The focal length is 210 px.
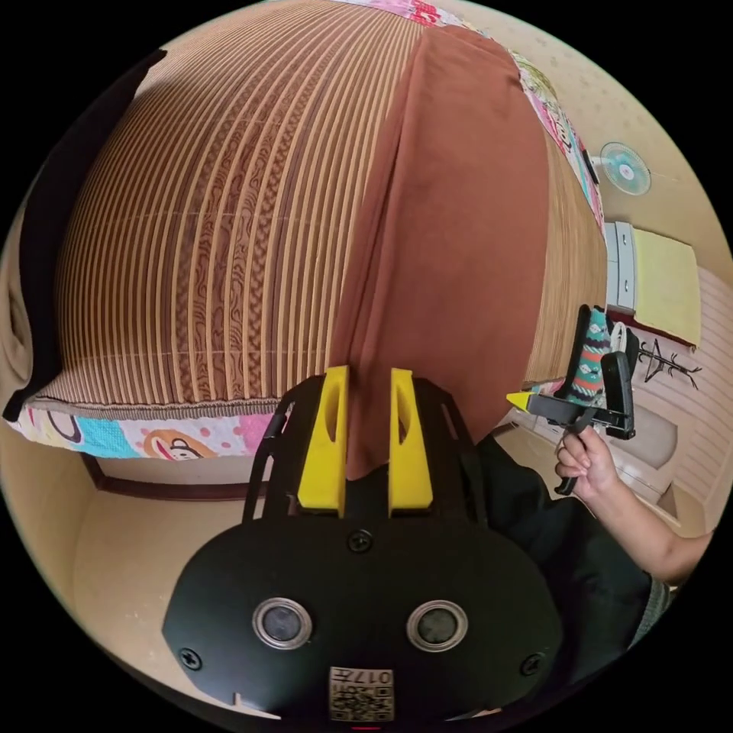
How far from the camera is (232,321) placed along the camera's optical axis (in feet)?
0.662

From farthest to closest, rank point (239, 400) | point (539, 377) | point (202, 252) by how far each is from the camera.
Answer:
point (539, 377), point (239, 400), point (202, 252)

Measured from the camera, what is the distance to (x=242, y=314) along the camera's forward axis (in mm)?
204

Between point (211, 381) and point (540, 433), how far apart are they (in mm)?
3998

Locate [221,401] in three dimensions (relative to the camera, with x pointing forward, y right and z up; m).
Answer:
(0.217, -0.179, -0.032)

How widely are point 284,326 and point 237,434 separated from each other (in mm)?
154

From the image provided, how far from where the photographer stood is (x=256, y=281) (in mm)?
201

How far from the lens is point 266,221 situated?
183 mm

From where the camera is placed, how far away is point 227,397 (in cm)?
22.1

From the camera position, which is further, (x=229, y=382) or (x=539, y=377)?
(x=539, y=377)

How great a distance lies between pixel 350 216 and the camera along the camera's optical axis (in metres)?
0.220

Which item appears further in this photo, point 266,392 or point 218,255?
point 266,392

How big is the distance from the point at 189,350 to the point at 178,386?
0.153 ft

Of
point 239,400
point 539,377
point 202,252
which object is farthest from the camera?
point 539,377

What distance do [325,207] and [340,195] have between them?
0.027 m

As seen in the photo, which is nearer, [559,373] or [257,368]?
[257,368]

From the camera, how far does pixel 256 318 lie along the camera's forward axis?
0.213 m

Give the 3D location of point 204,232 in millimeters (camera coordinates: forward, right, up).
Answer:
(154, -176, 149)

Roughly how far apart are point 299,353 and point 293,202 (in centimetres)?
17.9

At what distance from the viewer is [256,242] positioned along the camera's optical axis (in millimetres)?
187

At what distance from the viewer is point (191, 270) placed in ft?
0.529

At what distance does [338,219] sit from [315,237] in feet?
0.127

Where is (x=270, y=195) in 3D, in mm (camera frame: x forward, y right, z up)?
(173, -112, 199)
